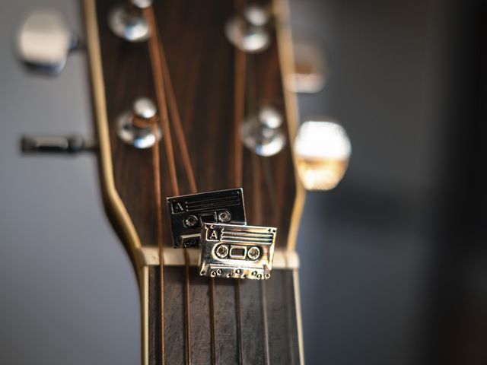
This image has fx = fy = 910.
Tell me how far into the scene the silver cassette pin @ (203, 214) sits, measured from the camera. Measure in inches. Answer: Maybe 8.6 in.
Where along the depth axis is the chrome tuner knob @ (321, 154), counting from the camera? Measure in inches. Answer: It's 12.1 in away.
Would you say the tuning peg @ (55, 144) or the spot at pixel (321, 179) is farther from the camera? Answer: The spot at pixel (321, 179) lies farther out.
